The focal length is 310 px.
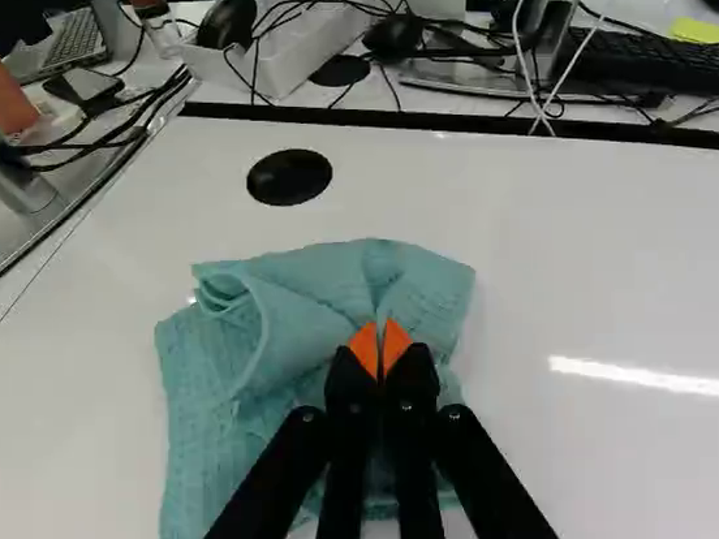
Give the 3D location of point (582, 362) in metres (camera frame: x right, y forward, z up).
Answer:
(0.150, 0.196, -0.063)

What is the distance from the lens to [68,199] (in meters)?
0.392

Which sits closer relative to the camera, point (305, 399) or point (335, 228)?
point (305, 399)

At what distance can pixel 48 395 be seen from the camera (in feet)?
0.694

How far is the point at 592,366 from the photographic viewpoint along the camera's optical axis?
19.4 cm

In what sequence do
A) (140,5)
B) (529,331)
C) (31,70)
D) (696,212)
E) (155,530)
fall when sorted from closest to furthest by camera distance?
(155,530)
(529,331)
(696,212)
(140,5)
(31,70)

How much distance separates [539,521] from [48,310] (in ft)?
1.120

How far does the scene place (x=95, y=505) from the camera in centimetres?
17.3

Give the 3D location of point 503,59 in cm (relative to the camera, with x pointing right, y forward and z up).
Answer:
(18.1, 38.7, 26.4)

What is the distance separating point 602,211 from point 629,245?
0.131 feet

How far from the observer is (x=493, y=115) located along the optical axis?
354mm

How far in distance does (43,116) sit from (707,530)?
2.895 feet

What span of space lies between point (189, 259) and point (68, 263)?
0.349 ft

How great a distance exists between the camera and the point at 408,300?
0.689ft

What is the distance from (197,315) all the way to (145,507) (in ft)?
0.370

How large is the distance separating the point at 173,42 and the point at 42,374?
65.2 cm

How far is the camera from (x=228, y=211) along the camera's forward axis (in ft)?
0.996

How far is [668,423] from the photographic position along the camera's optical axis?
17.0 centimetres

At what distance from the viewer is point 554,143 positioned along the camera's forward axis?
32.5cm

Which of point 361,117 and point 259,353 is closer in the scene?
point 259,353

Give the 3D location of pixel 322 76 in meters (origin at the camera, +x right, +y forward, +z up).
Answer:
(-0.049, 0.428, 0.258)

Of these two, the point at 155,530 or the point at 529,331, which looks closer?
the point at 155,530

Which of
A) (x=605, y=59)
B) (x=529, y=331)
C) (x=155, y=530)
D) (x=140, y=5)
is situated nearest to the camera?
(x=155, y=530)
